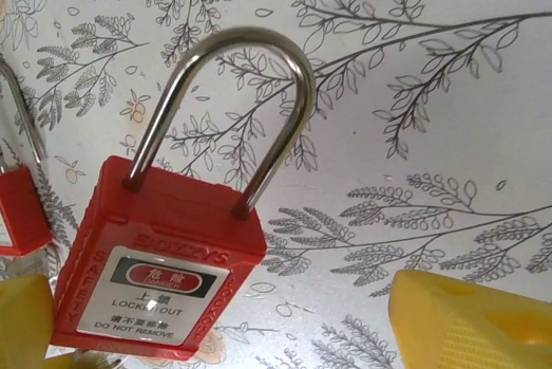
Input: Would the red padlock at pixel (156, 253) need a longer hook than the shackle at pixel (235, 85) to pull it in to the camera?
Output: no
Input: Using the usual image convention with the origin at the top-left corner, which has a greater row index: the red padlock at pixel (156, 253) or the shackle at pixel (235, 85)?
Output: the red padlock
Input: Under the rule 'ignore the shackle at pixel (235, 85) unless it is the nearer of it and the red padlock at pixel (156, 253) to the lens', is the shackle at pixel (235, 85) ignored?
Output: yes
